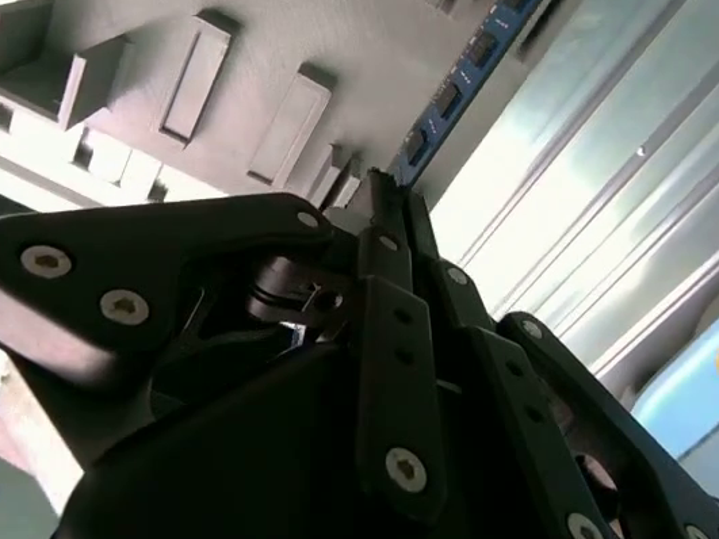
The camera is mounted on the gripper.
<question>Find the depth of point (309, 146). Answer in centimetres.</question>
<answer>25 cm.</answer>
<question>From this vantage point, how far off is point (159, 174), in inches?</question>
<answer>11 in.</answer>
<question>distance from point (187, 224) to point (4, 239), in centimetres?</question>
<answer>3 cm.</answer>
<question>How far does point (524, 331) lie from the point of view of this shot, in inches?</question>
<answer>5 in.</answer>
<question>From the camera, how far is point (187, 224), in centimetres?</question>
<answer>10 cm.</answer>
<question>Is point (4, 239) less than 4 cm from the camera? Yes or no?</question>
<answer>No.</answer>
